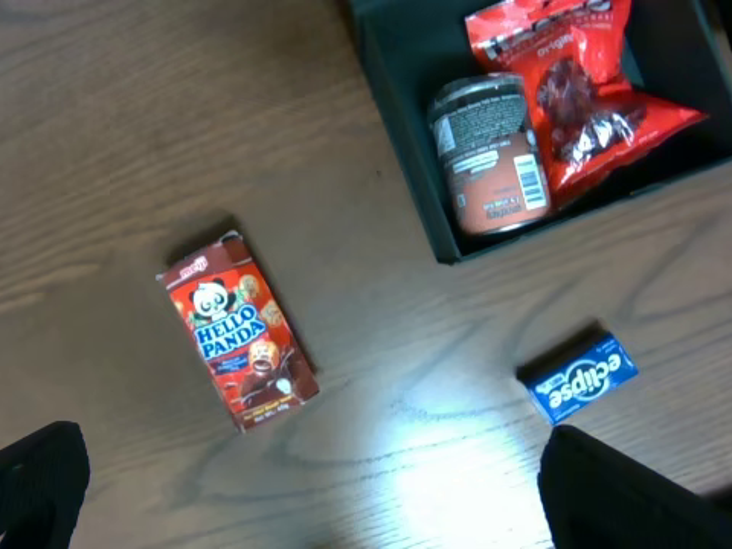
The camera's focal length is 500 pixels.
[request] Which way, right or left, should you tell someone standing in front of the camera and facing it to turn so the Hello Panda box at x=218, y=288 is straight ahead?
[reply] right
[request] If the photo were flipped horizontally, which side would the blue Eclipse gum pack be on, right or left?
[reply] left
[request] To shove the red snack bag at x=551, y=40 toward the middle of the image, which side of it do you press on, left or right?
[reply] right
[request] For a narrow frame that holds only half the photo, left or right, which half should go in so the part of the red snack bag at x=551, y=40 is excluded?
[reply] left
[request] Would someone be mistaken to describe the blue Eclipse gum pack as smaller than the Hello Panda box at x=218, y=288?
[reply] no
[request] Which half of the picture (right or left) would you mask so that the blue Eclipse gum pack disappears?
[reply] right
